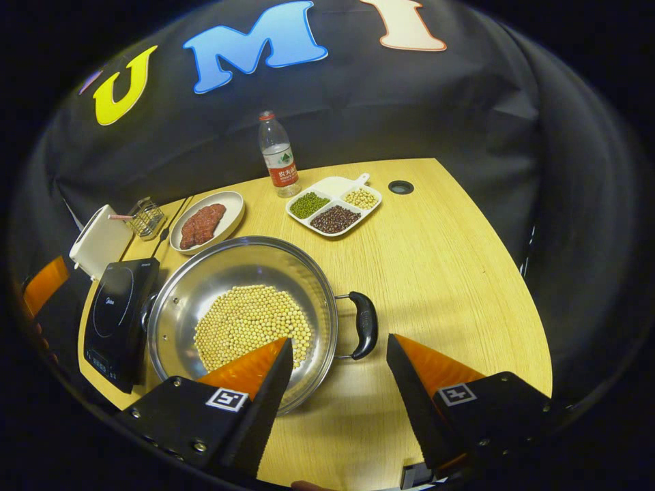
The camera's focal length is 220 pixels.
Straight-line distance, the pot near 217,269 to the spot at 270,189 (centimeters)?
30 cm
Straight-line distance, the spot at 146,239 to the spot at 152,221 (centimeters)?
6 cm
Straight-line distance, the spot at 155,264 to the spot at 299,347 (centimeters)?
35 cm
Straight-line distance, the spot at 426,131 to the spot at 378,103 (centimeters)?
15 cm
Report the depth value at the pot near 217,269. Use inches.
12 in
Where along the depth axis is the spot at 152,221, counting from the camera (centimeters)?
49 cm
